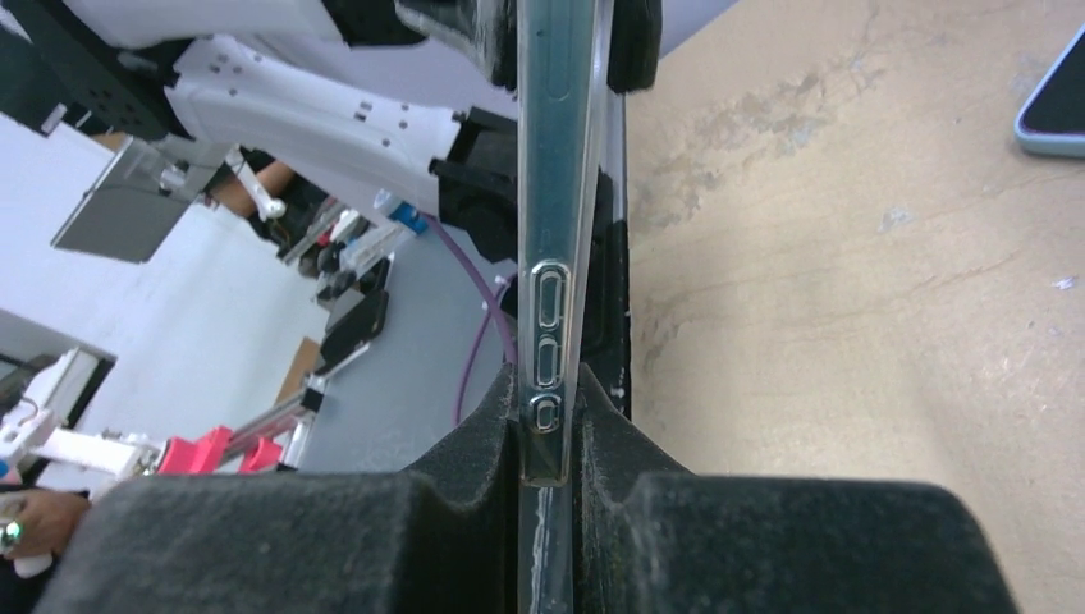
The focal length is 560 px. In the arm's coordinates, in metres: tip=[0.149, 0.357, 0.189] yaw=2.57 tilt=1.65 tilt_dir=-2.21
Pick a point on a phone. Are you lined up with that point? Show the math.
Phone: pixel (1049, 128)
Where the gripper would land, going straight down: (825, 558)
Error right in the picture ≈ 0.167 m
Error up in the picture ≈ 0.145 m
Picture right, in the arm's axes = (cos(yaw), sin(yaw)) = (cos(2.57), sin(2.57)) = (-0.841, 0.541)
Picture up, in the arm's axes = (-sin(yaw), cos(yaw)) = (-0.541, -0.841)
Move = error right × picture right + error up × picture up = 0.167 × (-0.841, 0.541) + 0.145 × (-0.541, -0.841) = (-0.219, -0.032) m
Target = tip + move = (0.149, 0.357) + (-0.219, -0.032) = (-0.070, 0.325) m
Distance to move = √((-0.219)² + (-0.032)²) = 0.221 m
Lined up (within 0.02 m)? 0.221 ≥ 0.02, so no
